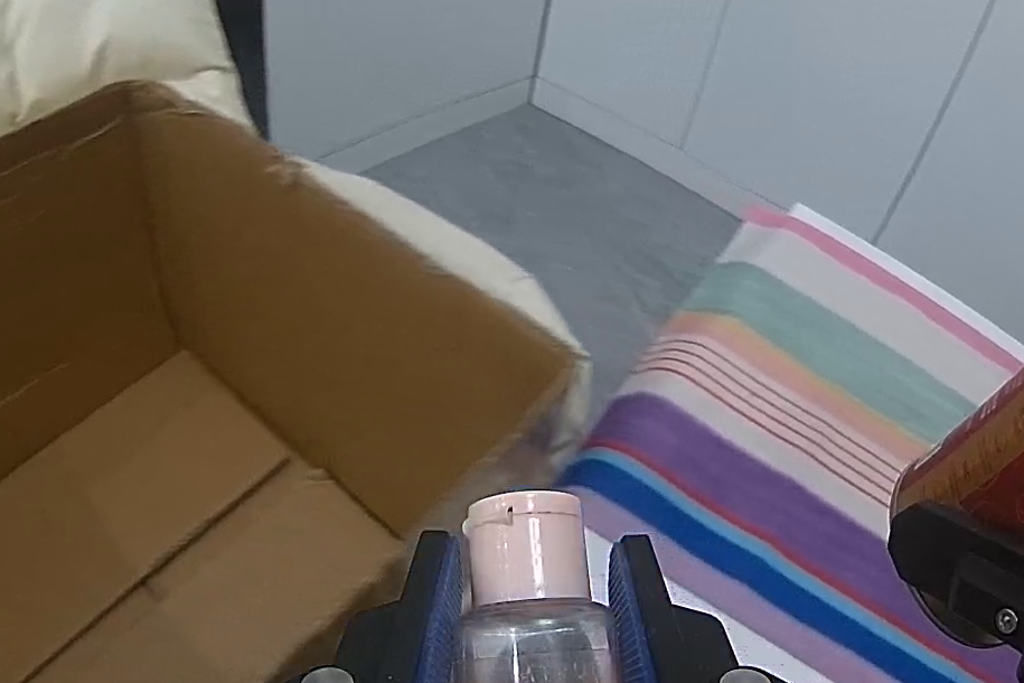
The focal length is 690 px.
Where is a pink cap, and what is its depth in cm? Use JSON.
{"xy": [523, 536], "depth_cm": 11.2}
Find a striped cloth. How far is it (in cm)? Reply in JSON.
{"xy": [759, 436], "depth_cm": 44.6}
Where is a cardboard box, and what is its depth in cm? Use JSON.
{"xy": [87, 426], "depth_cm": 40.3}
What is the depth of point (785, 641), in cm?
35.0
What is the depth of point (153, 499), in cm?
38.1
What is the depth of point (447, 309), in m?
0.251
